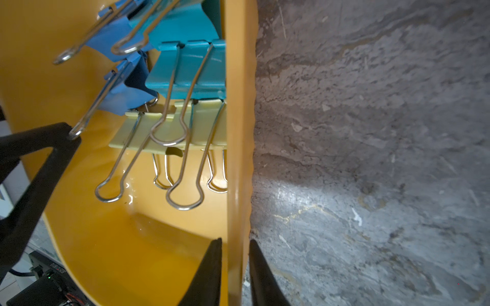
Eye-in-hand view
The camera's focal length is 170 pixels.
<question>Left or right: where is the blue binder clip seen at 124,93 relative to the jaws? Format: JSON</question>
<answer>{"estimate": "left"}</answer>
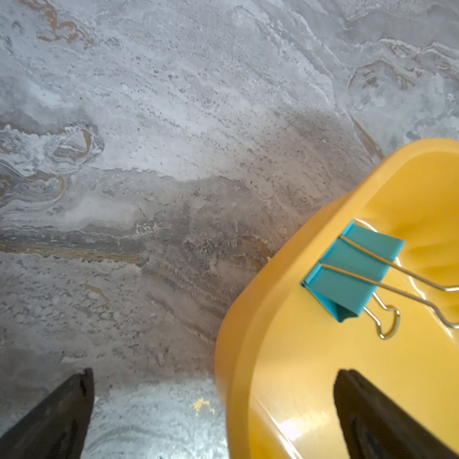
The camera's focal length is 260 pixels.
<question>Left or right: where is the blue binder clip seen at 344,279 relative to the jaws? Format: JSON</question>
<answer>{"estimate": "right"}</answer>
